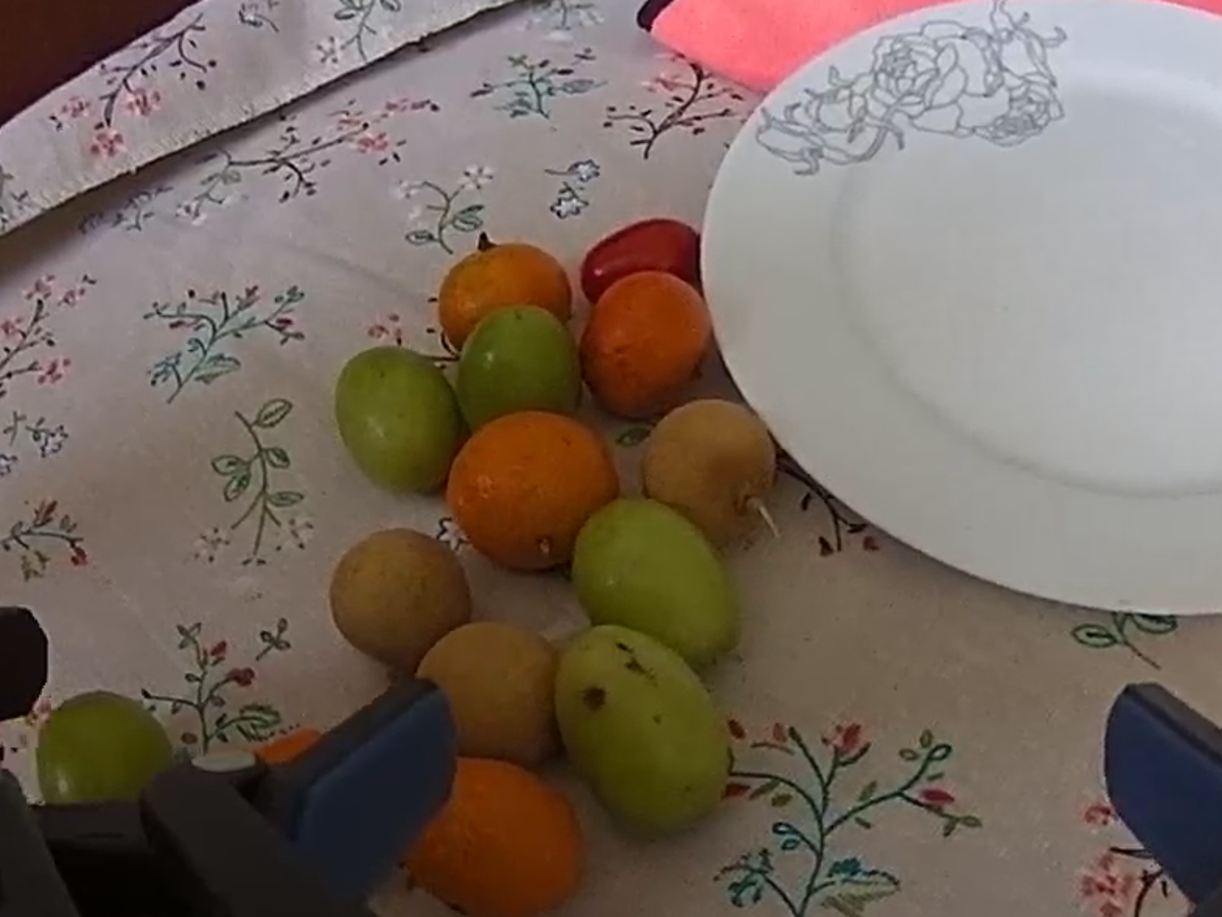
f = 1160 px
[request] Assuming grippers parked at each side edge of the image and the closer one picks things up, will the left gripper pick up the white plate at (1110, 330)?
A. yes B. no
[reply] B
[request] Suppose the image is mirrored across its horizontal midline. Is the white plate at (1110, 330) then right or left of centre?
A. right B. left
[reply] A
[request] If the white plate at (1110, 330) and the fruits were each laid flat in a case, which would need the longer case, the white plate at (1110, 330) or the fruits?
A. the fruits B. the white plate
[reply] B
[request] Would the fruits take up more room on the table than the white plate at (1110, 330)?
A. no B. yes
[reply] A
